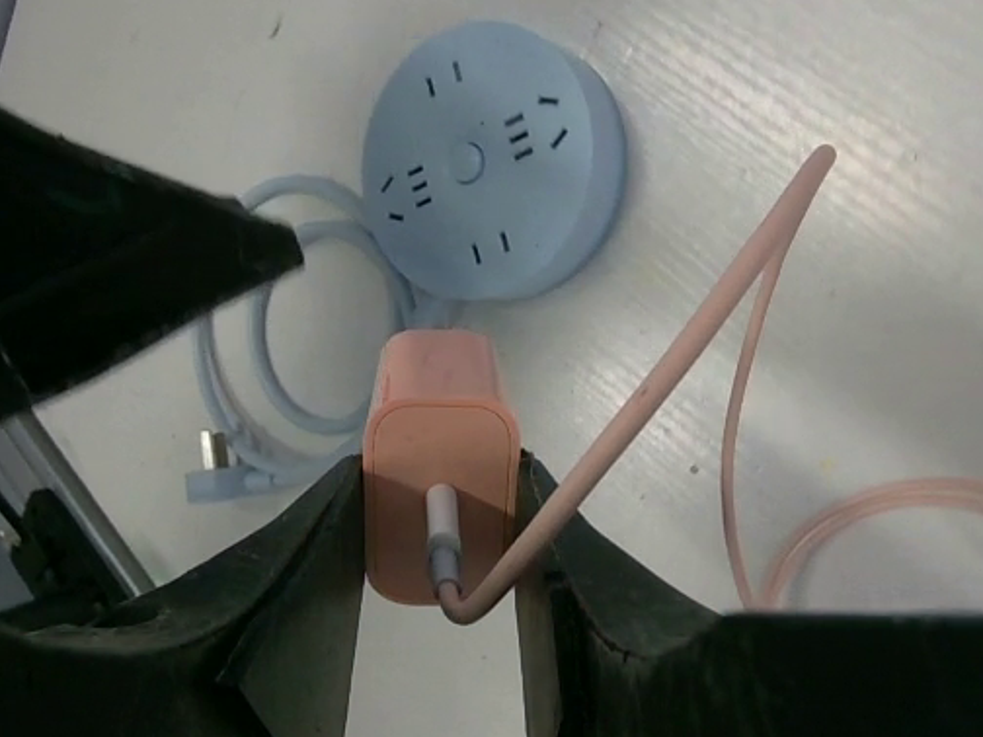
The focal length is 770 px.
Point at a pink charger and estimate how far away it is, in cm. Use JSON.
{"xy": [441, 426], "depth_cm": 12.9}
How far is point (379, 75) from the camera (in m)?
0.33
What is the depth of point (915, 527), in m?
0.24
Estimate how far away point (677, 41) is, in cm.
26.4
